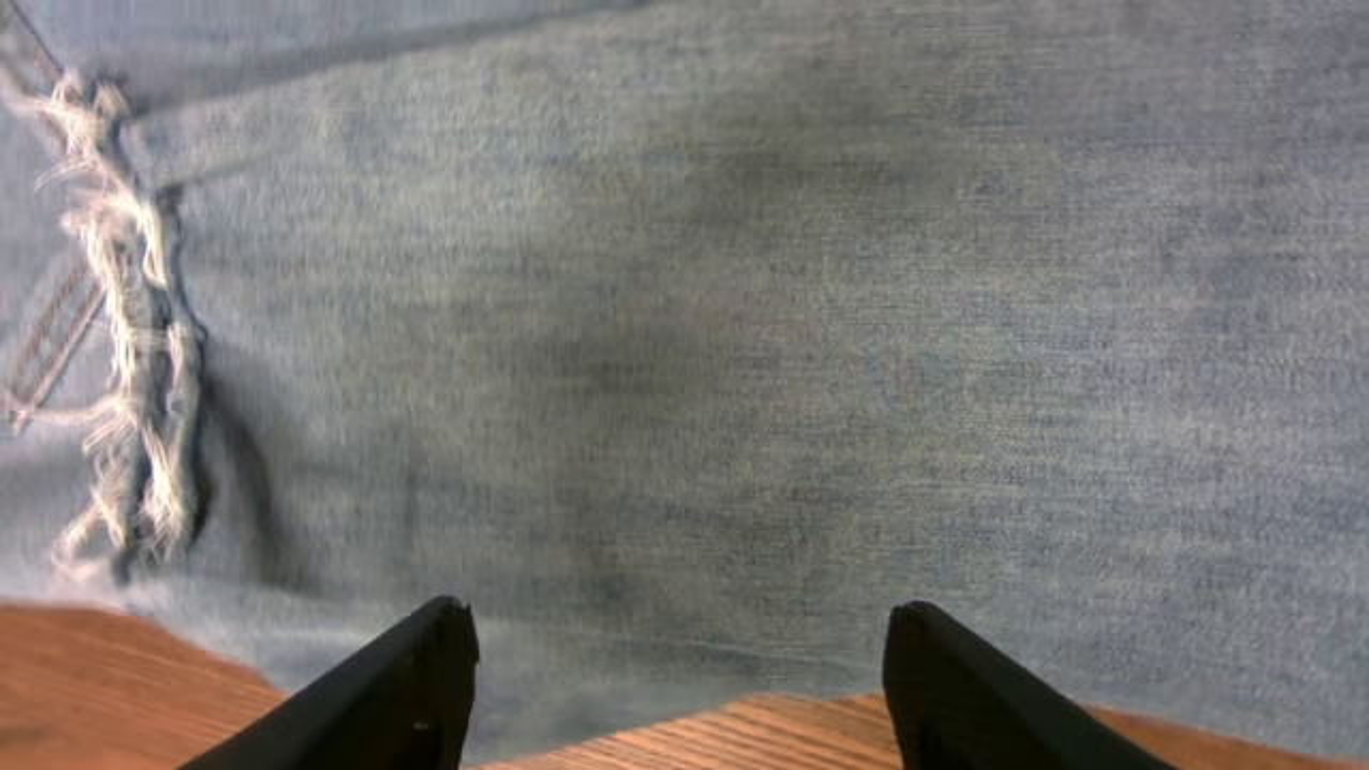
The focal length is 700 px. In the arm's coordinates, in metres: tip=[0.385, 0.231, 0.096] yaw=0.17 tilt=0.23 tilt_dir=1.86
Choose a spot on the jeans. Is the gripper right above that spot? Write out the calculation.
Jeans: pixel (747, 321)
Spot straight below the gripper: (690, 434)
Error right in the picture ≈ 0.016 m
Error up in the picture ≈ 0.032 m
Picture right, in the arm's axes = (cos(yaw), sin(yaw)) = (cos(0.17), sin(0.17)) = (0.986, 0.169)
Picture up, in the arm's axes = (-sin(yaw), cos(yaw)) = (-0.169, 0.986)
Move = error right · picture right + error up · picture up = 0.016 · (0.986, 0.169) + 0.032 · (-0.169, 0.986) = (0.010, 0.034) m
Goal = tip + move = (0.385, 0.231) + (0.010, 0.034) = (0.395, 0.265) m
Distance to move = √(0.010² + 0.034²) = 0.035 m
Lined up (within 0.02 m)? 0.035 ≥ 0.02, so no
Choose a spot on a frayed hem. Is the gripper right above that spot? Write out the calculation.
Frayed hem: pixel (129, 366)
Spot straight below the gripper: (690, 434)
Error right in the picture ≈ -0.163 m
Error up in the picture ≈ 0.017 m
Picture right, in the arm's axes = (cos(yaw), sin(yaw)) = (cos(0.17), sin(0.17)) = (0.986, 0.169)
Picture up, in the arm's axes = (-sin(yaw), cos(yaw)) = (-0.169, 0.986)
Move = error right · picture right + error up · picture up = -0.163 · (0.986, 0.169) + 0.017 · (-0.169, 0.986) = (-0.164, -0.011) m
Goal = tip + move = (0.385, 0.231) + (-0.164, -0.011) = (0.221, 0.220) m
Distance to move = √((-0.164)² + (-0.011)²) = 0.164 m
Lined up (within 0.02 m)? 0.164 ≥ 0.02, so no
